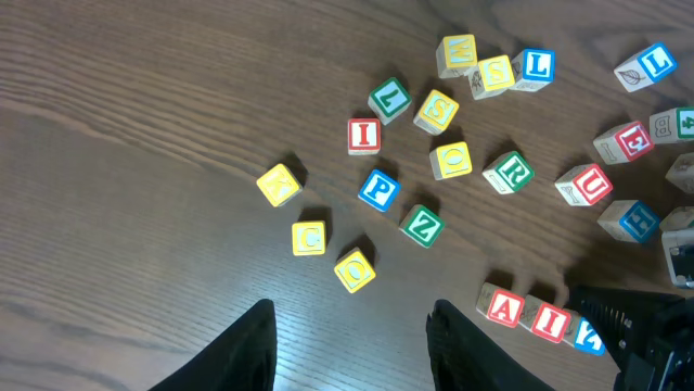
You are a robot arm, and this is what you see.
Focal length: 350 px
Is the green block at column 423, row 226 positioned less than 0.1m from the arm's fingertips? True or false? False.
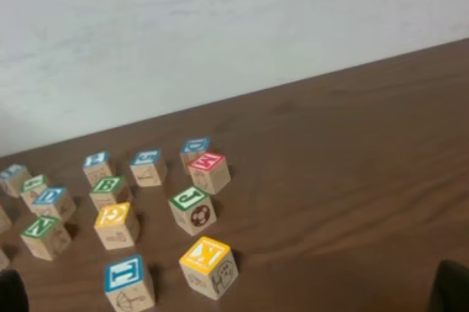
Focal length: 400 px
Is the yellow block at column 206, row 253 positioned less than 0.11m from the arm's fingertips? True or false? False.
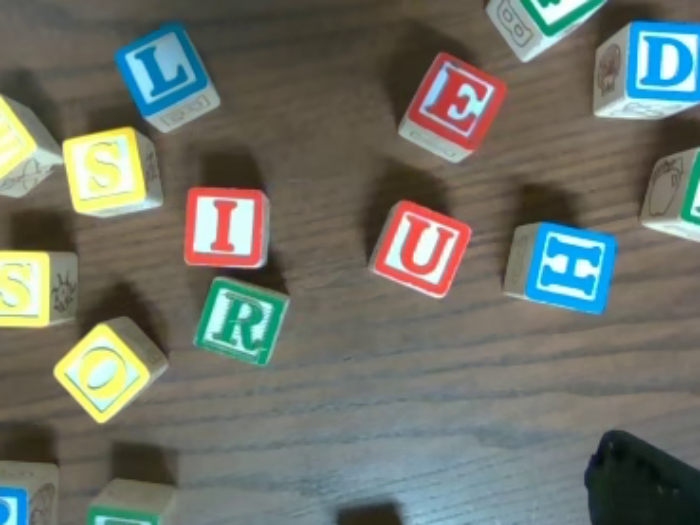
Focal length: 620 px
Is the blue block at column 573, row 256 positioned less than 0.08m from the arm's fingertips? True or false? False.
